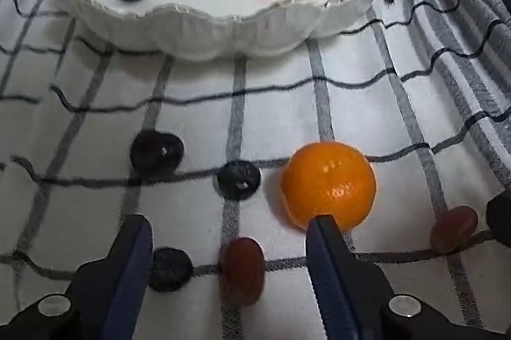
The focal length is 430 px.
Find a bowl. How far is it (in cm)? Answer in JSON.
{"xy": [234, 39], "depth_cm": 24.6}
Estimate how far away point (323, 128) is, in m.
0.246
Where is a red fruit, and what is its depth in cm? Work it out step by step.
Position in the image: (242, 268)
Opposite edges: (219, 276), (266, 267)
Size in the image = √((266 − 219)² + (276 − 267)²) = 48 px
Physical size ≈ 2.1 cm
Distance from the camera = focal length × physical size ÷ size in the image = 430 × 2.1 ÷ 48 = 18.8 cm
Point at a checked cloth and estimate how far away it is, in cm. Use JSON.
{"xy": [24, 144], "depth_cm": 24.2}
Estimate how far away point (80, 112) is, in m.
0.274
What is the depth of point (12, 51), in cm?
33.8
